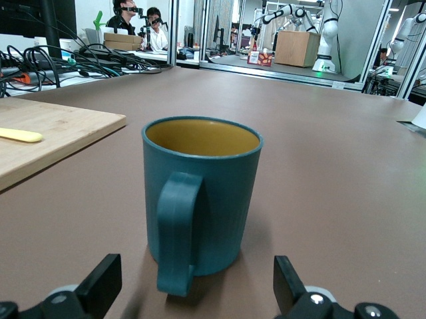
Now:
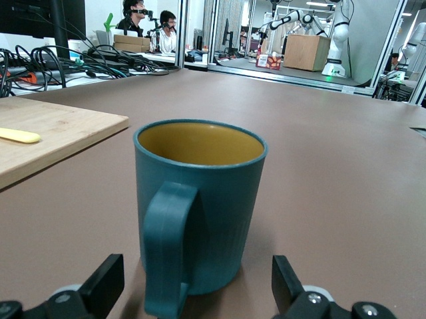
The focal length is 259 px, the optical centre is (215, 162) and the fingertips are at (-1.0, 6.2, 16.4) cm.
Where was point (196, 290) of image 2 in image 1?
[201, 271]
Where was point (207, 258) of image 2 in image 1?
[210, 241]
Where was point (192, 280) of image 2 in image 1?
[197, 262]
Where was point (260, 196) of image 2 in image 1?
[256, 186]
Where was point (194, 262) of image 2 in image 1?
[199, 245]
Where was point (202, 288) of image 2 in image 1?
[206, 269]
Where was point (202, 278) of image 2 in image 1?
[206, 260]
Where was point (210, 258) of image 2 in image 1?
[213, 241]
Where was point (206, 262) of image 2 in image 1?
[210, 245]
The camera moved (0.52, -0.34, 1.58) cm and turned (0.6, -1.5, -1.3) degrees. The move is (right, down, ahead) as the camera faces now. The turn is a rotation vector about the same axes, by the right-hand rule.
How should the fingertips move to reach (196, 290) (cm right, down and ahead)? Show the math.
Same point in image 1: (201, 271)
Lens distortion: small
Without the rotation = (201, 271) rotated by (-0.6, 1.5, 1.3) degrees = (205, 274)
Parallax in y = 274 - 290 = -16 px
Pixels from centre = 274 - 162 = 112 px
Depth = (focal length × move down - pixels from centre × move ahead) / parallax = (259 × (-0.34) - 112 × 1.58) / (-16) = (-88.06 - 176.96) / (-16) = -265.02 / (-16) = 16.6 cm
Right of the camera = (x - centre x) × depth / focal length = (196 - 215) × 16.6 / 259 = -1.2 cm
Down from the camera = (y - centre y) × depth / focal length = (290 - 162) × 16.6 / 259 = 8.2 cm
From the fingertips = (right, down, depth) - fingertips = (-1.2, 8.2, 16.6) - (-1.0, 6.2, 16.4) = (-0.2, 2.0, 0.2) cm
Would the fingertips close on that exact spot? no
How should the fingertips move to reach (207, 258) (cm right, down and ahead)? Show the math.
Same point in image 1: (210, 241)
Lens distortion: small
Without the rotation = (210, 241) rotated by (-0.6, 1.5, 1.3) degrees = (215, 244)
Parallax in y = 244 - 258 = -14 px
Pixels from centre = 244 - 162 = 82 px
Depth = (focal length × move down - pixels from centre × move ahead) / parallax = (259 × (-0.34) - 82 × 1.58) / (-14) = (-88.06 - 129.56) / (-14) = -217.62 / (-14) = 15.5 cm
Right of the camera = (x - centre x) × depth / focal length = (207 - 215) × 15.5 / 259 = -0.5 cm
Down from the camera = (y - centre y) × depth / focal length = (258 - 162) × 15.5 / 259 = 5.7 cm
From the fingertips = (right, down, depth) - fingertips = (-0.5, 5.7, 15.5) - (-1.0, 6.2, 16.4) = (0.5, -0.5, -0.9) cm
Would the fingertips close on that exact spot? yes
